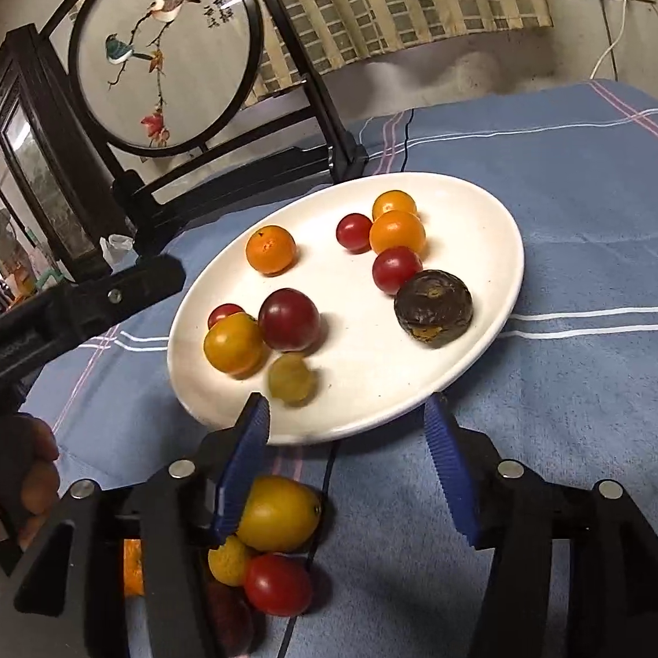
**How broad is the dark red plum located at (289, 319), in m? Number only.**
0.04

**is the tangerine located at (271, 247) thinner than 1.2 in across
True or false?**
false

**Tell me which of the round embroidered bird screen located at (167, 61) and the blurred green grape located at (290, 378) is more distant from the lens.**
round embroidered bird screen

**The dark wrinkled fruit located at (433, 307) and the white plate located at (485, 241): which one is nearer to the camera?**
dark wrinkled fruit

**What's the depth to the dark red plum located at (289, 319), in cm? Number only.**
21

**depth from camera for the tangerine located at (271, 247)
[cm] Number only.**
29

